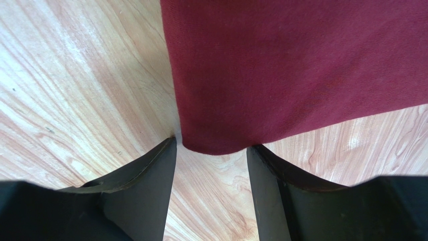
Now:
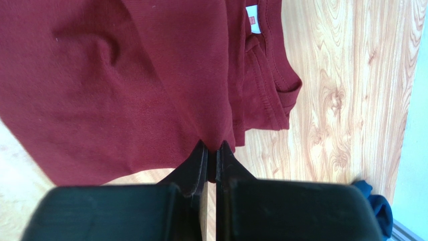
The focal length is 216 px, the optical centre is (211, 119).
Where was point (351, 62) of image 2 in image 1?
out of view
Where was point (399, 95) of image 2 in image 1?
out of view
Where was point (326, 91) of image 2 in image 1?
out of view
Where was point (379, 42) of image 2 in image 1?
out of view
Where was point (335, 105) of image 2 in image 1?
out of view
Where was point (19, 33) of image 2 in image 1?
out of view
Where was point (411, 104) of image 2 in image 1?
out of view
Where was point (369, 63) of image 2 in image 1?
out of view
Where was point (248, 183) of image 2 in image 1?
on the gripper
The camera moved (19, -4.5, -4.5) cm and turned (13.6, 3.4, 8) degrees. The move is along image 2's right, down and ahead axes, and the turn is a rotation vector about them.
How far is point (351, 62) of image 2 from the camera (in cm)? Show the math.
Match in image 1: out of view, so can't triangulate
Depth ≈ 26.9 cm
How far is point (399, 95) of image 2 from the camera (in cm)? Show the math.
Match in image 1: out of view, so can't triangulate
Depth ≈ 33.3 cm
